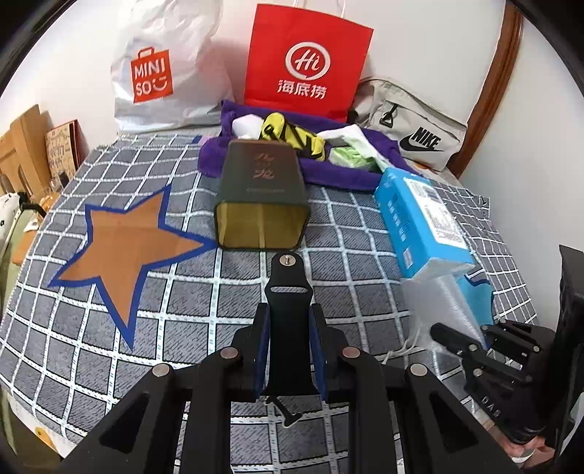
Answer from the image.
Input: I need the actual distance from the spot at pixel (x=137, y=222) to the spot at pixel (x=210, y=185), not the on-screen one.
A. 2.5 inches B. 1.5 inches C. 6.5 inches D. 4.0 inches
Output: D
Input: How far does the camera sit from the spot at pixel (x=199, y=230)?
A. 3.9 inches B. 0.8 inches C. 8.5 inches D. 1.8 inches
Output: C
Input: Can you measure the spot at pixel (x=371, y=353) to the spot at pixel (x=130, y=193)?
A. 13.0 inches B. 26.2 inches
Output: A
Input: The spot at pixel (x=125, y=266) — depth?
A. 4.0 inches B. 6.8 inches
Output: B
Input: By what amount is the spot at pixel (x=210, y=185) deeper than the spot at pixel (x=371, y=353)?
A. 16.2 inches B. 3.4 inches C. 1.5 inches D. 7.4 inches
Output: B
